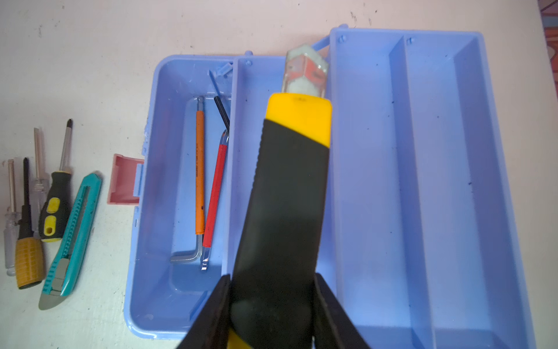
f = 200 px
**how far away is the teal utility knife at (64, 268) from the camera in this shot
a: 41.6 inches
b: 9.5 inches
c: 19.8 inches**
b

**Is the teal utility knife at (64, 268) more than 0.55 inches wide, edge to edge?
a: No
b: Yes**
b

